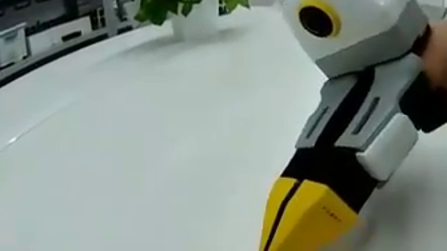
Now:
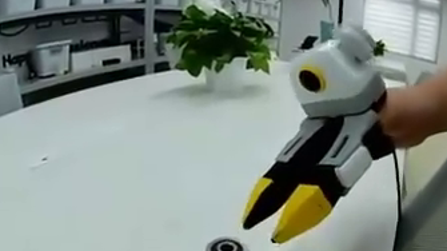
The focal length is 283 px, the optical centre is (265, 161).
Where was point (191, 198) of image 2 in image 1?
[171, 187]
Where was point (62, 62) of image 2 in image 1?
[19, 47]
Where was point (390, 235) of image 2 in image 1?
out of view
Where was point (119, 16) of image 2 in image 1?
out of view
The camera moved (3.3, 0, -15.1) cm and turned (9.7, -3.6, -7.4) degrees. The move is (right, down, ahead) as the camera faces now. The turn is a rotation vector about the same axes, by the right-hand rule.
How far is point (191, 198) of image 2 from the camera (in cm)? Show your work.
Match in image 1: (171, 187)
Lens distortion: small
With the camera's turn undone = (171, 187) rotated by (-9.7, 3.6, 7.4) degrees = (182, 224)
Disparity in y = 224 − 198 = 26 px
Pixels from centre = 224 − 161 = 63 px
Depth = (focal length × move down − pixels from centre × move ahead) ÷ disparity = (283 × 0 − 63 × (-15.1)) ÷ 26 = (0 − (-951.3)) ÷ 26 = 951.3 ÷ 26 = 36.6 cm
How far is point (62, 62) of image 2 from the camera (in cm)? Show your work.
Match in image 1: (19, 47)
Lens distortion: too large to triangulate
Depth ≈ 171.5 cm
